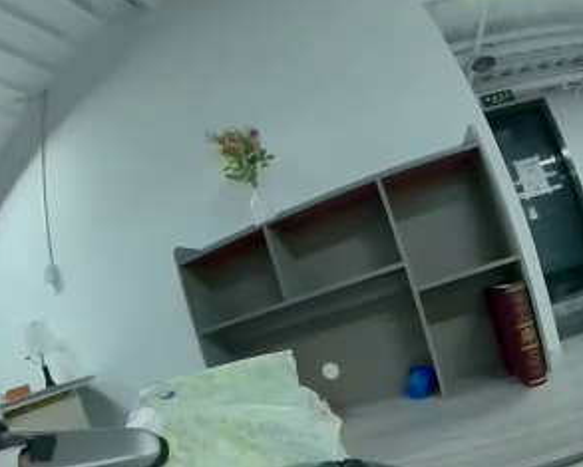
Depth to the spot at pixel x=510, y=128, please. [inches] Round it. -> I'd estimate 87 inches.
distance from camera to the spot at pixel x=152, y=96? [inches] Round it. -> It's 40 inches away.
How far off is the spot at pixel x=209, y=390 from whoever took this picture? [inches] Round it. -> The spot at pixel x=209, y=390 sits about 6 inches away.
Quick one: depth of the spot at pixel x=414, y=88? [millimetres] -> Looks like 679 millimetres.
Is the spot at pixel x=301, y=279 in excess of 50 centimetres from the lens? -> Yes.
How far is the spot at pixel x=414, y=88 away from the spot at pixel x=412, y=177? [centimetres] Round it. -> Roughly 23 centimetres in a straight line.
